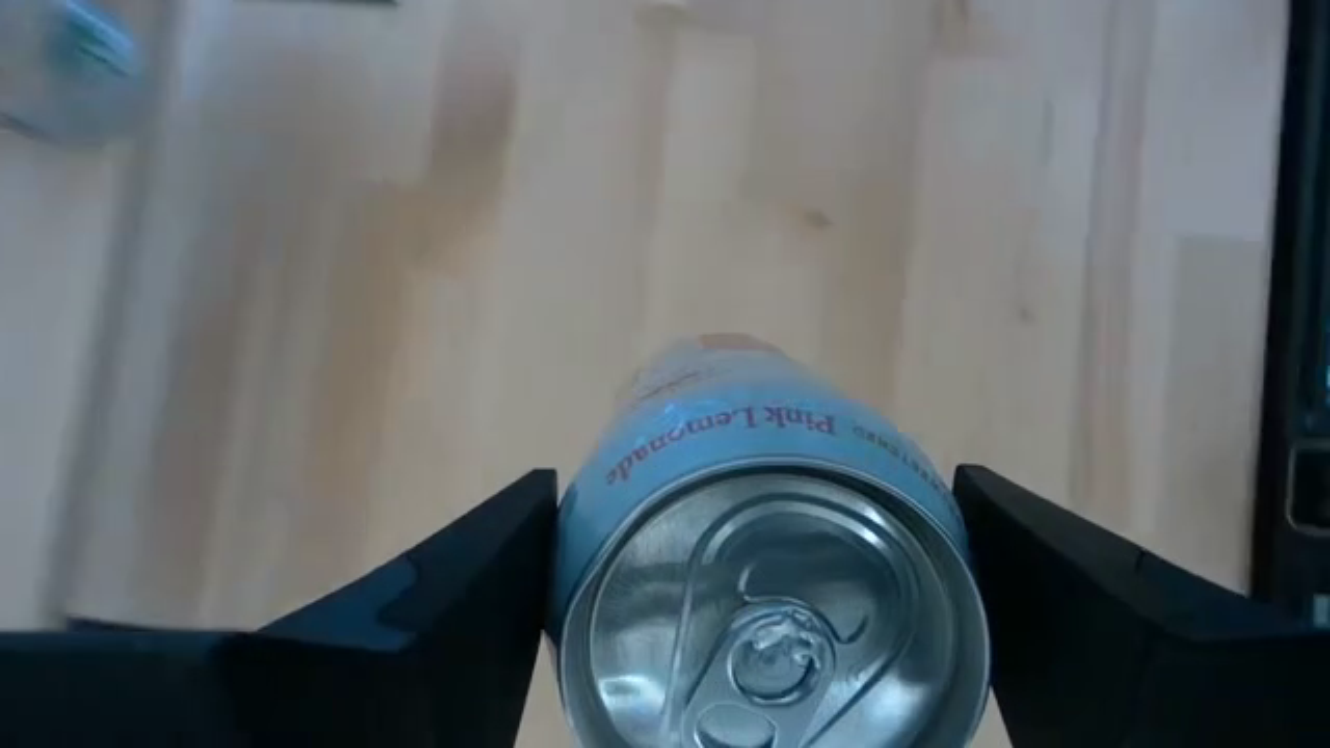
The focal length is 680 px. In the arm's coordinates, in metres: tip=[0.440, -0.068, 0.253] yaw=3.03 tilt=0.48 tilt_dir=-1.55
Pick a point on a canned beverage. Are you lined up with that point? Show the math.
Canned beverage: at (769, 624)
Where the gripper would land: (733, 498)
Gap right in the image ~ 0.004 m
Gap up in the image ~ -0.015 m
Image right, in the arm's axes = (cos(yaw), sin(yaw)) = (cos(3.03), sin(3.03)) = (-0.994, 0.111)
Image up, in the arm's axes = (-sin(yaw), cos(yaw)) = (-0.111, -0.994)
Move = gap right * image right + gap up * image up = 0.004 * (-0.994, 0.111) + (-0.015) * (-0.111, -0.994) = (-0.002, 0.015) m
Goal = tip + move = (0.440, -0.068) + (-0.002, 0.015) = (0.438, -0.053) m
Distance to move = sqrt((-0.002)**2 + 0.015**2) = 0.015 m
Lined up (within 0.02 m)? 0.015 < 0.02, so yes
